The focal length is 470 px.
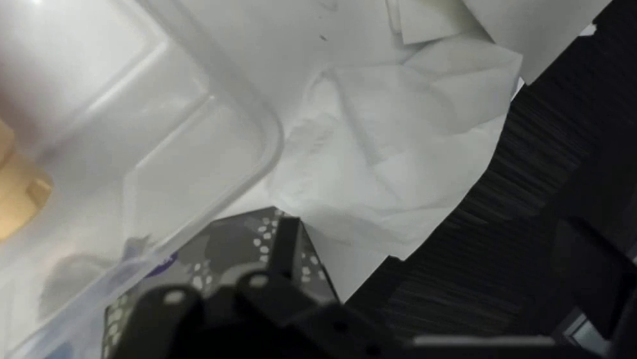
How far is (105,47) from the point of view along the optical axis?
0.750ft

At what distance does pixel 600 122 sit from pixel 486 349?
1.667m

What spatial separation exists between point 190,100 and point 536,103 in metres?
1.346

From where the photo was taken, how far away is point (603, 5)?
0.249m

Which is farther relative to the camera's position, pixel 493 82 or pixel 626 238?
pixel 626 238

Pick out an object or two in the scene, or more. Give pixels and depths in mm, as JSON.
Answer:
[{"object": "crumpled white paper towel", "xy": [391, 140], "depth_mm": 293}]

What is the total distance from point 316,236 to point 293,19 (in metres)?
0.150

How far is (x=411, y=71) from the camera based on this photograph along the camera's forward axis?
0.273 m

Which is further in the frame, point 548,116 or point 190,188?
point 548,116

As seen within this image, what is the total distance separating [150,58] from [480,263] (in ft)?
5.345

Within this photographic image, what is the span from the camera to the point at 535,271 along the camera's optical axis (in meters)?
1.796

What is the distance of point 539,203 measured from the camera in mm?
1605

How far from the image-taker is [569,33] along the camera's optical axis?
248 mm

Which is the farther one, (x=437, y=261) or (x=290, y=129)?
(x=437, y=261)

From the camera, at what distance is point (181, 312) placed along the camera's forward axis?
103 millimetres

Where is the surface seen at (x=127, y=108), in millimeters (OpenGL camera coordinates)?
(-98, 36, -246)

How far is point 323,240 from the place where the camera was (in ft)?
1.094

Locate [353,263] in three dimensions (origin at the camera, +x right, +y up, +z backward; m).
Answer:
(0.026, -0.063, -0.356)
